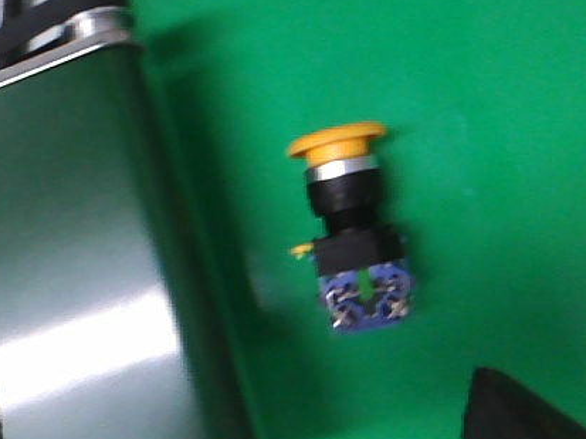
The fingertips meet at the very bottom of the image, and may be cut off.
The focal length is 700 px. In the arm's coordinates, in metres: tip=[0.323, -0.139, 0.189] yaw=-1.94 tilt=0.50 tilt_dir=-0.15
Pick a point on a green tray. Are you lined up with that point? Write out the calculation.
Green tray: at (515, 46)
Going straight down, the gripper lands at: (295, 371)
Gap right in the picture ~ 0.095 m
Gap up in the picture ~ 0.130 m
Picture right, in the arm's axes = (cos(yaw), sin(yaw)) = (cos(-1.94), sin(-1.94)) = (-0.361, -0.933)
Picture up, in the arm's axes = (-sin(yaw), cos(yaw)) = (0.933, -0.361)
Move = gap right * picture right + gap up * picture up = 0.095 * (-0.361, -0.933) + 0.130 * (0.933, -0.361) = (0.087, -0.136) m
Target = tip + move = (0.323, -0.139) + (0.087, -0.136) = (0.410, -0.275) m
Length of the move = sqrt(0.087**2 + (-0.136)**2) = 0.161 m
Lined up (within 0.02 m)? 0.161 >= 0.02, so no
